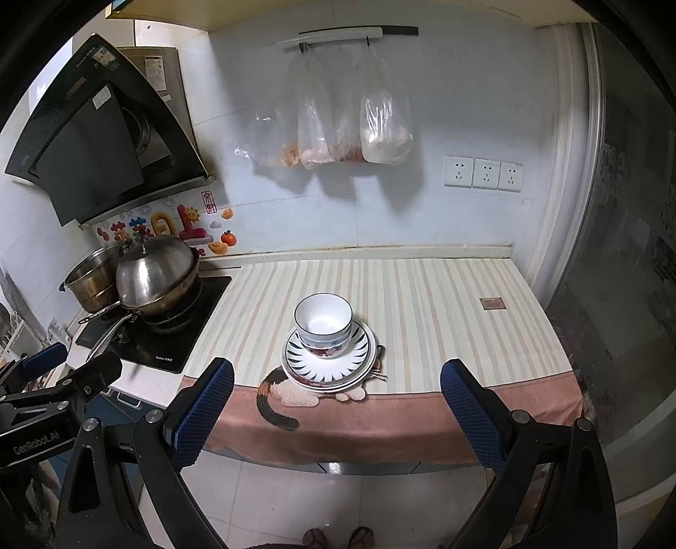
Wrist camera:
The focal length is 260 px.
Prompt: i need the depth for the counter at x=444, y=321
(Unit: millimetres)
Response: roughly 587 millimetres

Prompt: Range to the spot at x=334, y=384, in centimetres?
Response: roughly 46.9 centimetres

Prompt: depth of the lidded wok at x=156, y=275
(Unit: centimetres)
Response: roughly 54.2 centimetres

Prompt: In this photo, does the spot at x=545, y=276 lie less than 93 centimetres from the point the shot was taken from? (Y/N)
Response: Y

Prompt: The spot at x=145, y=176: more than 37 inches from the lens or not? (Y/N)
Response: N

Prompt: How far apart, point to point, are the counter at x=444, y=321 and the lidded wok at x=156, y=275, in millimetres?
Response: roughly 727 millimetres

